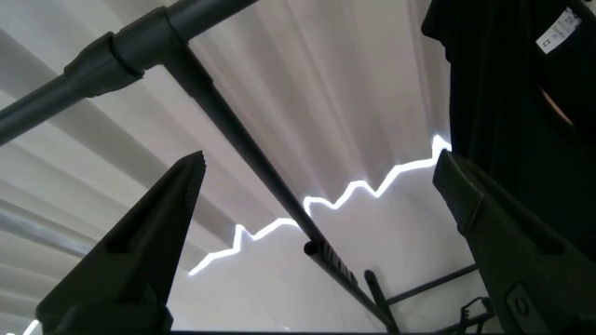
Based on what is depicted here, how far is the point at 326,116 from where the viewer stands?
99.8cm

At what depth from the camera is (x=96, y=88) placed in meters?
0.23

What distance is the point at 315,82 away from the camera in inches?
34.69

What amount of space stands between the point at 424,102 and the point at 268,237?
2.839 feet

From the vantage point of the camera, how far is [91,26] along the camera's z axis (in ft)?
2.15

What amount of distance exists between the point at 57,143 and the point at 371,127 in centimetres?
96.1

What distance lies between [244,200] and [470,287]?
876 millimetres

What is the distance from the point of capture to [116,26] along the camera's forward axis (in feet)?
2.19

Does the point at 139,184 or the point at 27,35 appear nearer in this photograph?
the point at 27,35

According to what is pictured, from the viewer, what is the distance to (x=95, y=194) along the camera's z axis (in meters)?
1.00

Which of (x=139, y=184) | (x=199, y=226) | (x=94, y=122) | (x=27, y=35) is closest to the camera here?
(x=27, y=35)

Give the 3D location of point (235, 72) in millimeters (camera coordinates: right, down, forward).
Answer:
(-163, -261, 815)

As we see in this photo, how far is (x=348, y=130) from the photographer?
1.04 m

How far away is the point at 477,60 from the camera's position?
365 mm

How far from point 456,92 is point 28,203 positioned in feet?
4.12

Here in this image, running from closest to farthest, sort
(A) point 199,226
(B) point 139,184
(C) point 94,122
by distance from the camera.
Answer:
1. (C) point 94,122
2. (B) point 139,184
3. (A) point 199,226

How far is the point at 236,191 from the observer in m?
1.18

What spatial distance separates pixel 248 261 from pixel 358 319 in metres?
0.54

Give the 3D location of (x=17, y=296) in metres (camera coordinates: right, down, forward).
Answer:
(-1.289, 0.595, 1.384)

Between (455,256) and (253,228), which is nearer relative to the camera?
(455,256)

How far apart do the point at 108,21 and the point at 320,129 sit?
66.3 centimetres

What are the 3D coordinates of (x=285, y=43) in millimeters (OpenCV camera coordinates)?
(-25, -325, 777)
